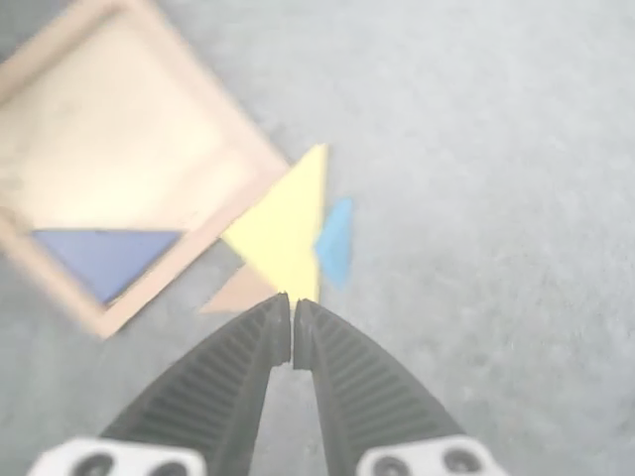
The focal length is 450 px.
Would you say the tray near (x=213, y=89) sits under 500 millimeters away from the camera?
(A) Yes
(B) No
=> (A)
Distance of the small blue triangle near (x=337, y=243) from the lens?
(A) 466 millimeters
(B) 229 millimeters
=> (B)
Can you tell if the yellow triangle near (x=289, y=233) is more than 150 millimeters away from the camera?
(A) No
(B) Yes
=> (B)
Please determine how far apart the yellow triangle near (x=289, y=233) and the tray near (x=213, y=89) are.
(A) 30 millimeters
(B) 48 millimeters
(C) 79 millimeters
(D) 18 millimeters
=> (C)
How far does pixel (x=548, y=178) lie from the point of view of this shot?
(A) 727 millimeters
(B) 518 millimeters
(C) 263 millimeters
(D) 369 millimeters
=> (C)
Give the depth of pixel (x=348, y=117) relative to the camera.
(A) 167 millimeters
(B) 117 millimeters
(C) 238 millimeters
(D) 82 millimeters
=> (C)
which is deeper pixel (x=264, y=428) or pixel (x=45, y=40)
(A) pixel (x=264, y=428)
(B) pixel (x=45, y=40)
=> (A)
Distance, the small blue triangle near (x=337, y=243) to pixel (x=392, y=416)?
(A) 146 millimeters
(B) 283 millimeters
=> (A)
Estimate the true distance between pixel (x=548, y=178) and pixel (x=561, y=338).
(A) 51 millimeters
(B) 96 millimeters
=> (B)
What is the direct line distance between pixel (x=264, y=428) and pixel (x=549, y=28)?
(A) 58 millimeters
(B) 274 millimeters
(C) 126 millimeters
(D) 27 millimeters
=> (B)
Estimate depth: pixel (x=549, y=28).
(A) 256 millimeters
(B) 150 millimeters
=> (A)
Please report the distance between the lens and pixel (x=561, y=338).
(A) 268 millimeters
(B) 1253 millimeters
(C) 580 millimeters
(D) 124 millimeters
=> (A)
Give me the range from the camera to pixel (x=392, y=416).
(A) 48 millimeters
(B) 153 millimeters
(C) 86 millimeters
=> (C)
